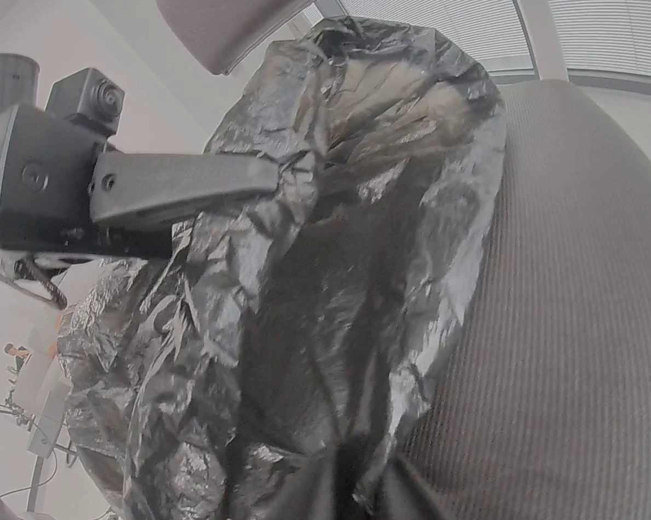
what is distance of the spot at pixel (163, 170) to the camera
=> 10.2 cm
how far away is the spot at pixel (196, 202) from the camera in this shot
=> 10.4 cm
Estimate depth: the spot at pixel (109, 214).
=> 9.6 cm
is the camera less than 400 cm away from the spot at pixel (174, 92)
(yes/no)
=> Yes
